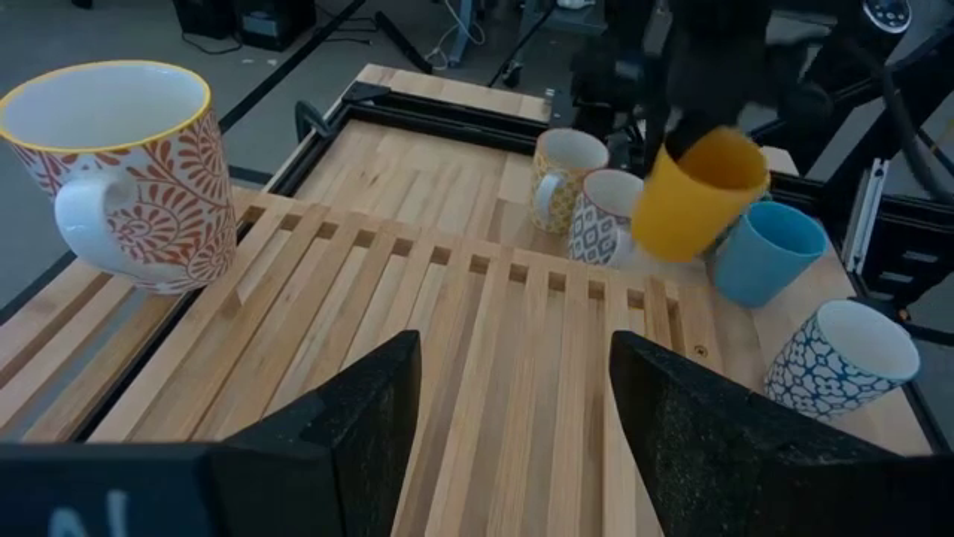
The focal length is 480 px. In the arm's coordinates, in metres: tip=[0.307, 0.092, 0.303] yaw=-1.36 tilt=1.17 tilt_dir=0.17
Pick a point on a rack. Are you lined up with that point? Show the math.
Rack: pixel (449, 328)
Spot straight below the gripper: below the picture
Gap right in the picture ≈ -0.016 m
Gap up in the picture ≈ 0.120 m
Picture right, in the arm's axes = (cos(yaw), sin(yaw)) = (cos(-1.36), sin(-1.36)) = (0.209, -0.978)
Picture up, in the arm's axes = (-sin(yaw), cos(yaw)) = (0.978, 0.209)
Move = gap right × picture right + gap up × picture up = -0.016 × (0.209, -0.978) + 0.120 × (0.978, 0.209) = (0.114, 0.041) m
Target = tip + move = (0.307, 0.092) + (0.114, 0.041) = (0.421, 0.133) m
Distance to move = √(0.114² + 0.041²) = 0.121 m
Lined up (within 0.02 m)? 0.121 ≥ 0.02, so no
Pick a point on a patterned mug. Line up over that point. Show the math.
Patterned mug: pixel (127, 172)
Spot straight below the gripper: below the picture
Gap right in the picture ≈ -0.162 m
Gap up in the picture ≈ 0.116 m
Picture right, in the arm's axes = (cos(yaw), sin(yaw)) = (cos(-1.36), sin(-1.36)) = (0.209, -0.978)
Picture up, in the arm's axes = (-sin(yaw), cos(yaw)) = (0.978, 0.209)
Move = gap right × picture right + gap up × picture up = -0.162 × (0.209, -0.978) + 0.116 × (0.978, 0.209) = (0.080, 0.183) m
Target = tip + move = (0.307, 0.092) + (0.080, 0.183) = (0.387, 0.275) m
Distance to move = √(0.080² + 0.183²) = 0.200 m
Lined up before moving (within 0.02 m)? 0.200 ≥ 0.02, so no
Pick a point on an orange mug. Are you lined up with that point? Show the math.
Orange mug: pixel (699, 191)
Spot straight below the gripper: below the picture
Gap right in the picture ≈ 0.169 m
Gap up in the picture ≈ 0.247 m
Picture right, in the arm's axes = (cos(yaw), sin(yaw)) = (cos(-1.36), sin(-1.36)) = (0.209, -0.978)
Picture up, in the arm's axes = (-sin(yaw), cos(yaw)) = (0.978, 0.209)
Move = gap right × picture right + gap up × picture up = 0.169 × (0.209, -0.978) + 0.247 × (0.978, 0.209) = (0.277, -0.114) m
Target = tip + move = (0.307, 0.092) + (0.277, -0.114) = (0.584, -0.022) m
Distance to move = √(0.277² + (-0.114)²) = 0.300 m
Lined up (within 0.02 m)? 0.300 ≥ 0.02, so no
